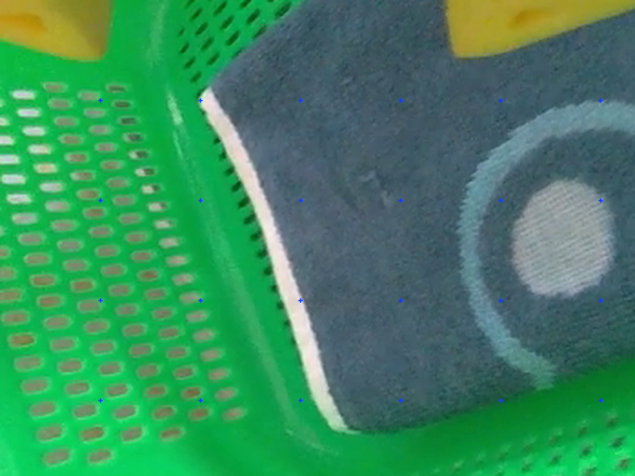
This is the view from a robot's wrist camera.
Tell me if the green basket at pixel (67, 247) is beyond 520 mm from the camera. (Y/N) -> N.
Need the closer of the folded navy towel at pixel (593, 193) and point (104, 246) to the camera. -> The folded navy towel at pixel (593, 193).
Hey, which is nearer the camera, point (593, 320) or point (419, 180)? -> Point (593, 320).
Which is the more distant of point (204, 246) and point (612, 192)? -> Point (204, 246).
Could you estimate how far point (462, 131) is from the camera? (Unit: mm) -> 190 mm.
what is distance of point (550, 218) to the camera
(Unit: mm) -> 174 mm.
